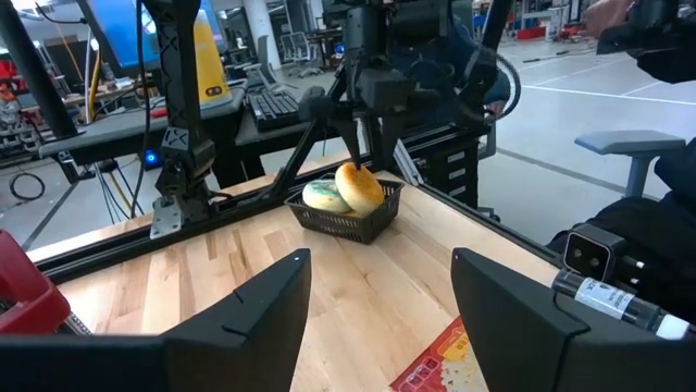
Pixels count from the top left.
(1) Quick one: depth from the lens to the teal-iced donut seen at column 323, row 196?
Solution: Approximately 499 mm.
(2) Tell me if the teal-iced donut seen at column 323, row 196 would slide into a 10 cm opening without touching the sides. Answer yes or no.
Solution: yes
